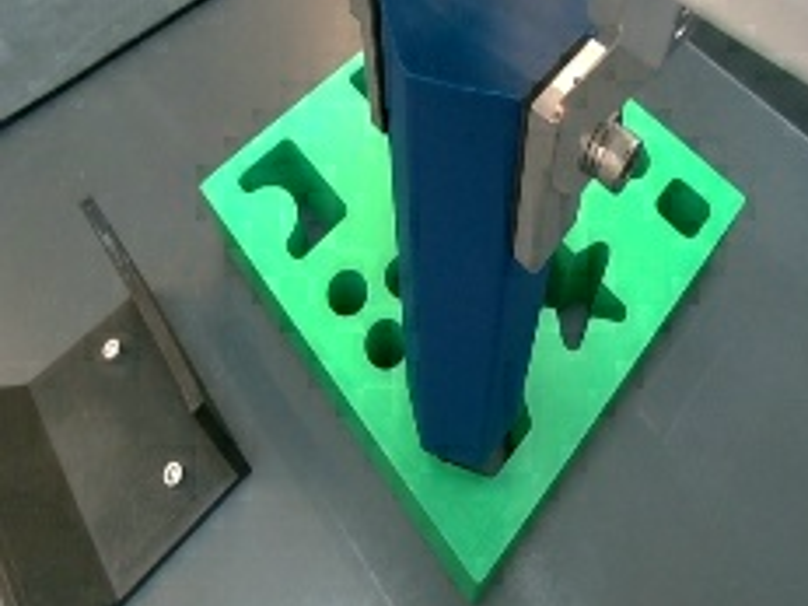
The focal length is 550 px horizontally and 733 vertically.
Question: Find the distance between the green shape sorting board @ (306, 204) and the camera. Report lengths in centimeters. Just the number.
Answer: 36.6

